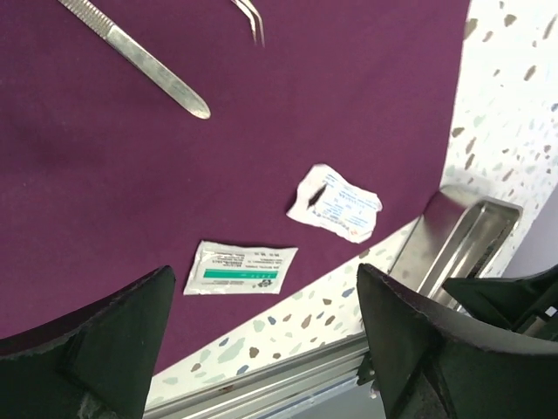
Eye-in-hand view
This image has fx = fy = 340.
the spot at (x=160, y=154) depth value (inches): 8.0
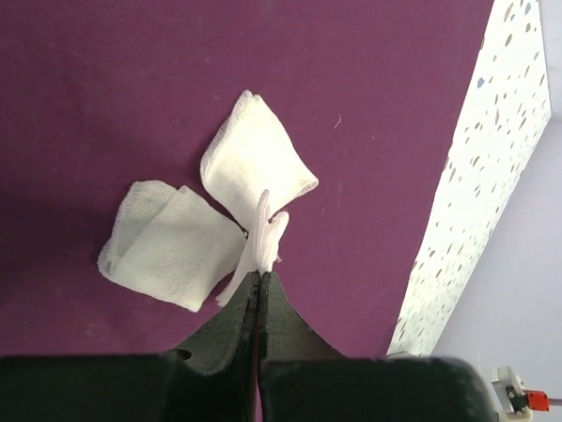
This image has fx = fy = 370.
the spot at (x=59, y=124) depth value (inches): 4.5
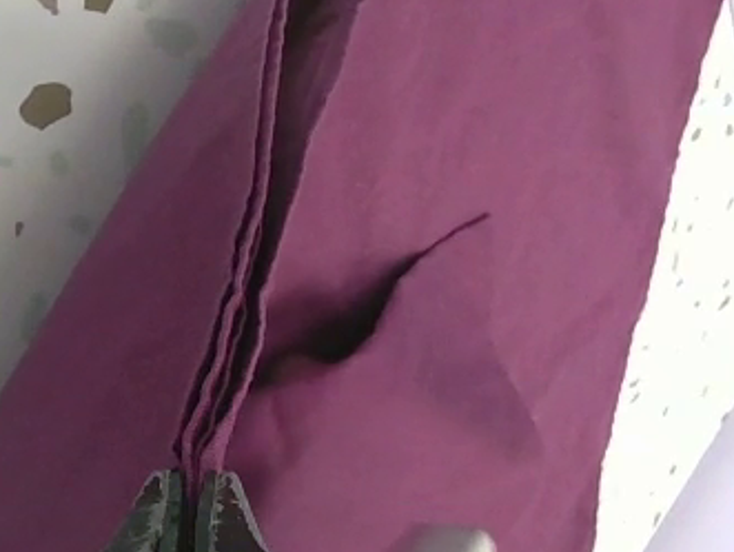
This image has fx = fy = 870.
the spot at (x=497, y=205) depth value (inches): 19.0
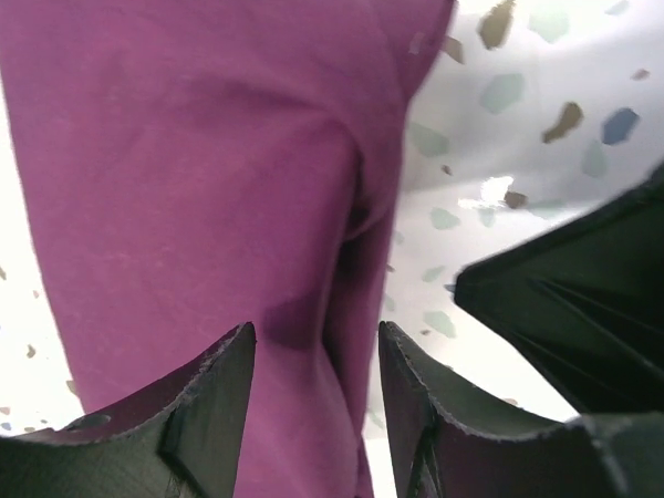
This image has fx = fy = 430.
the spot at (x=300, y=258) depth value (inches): 6.2
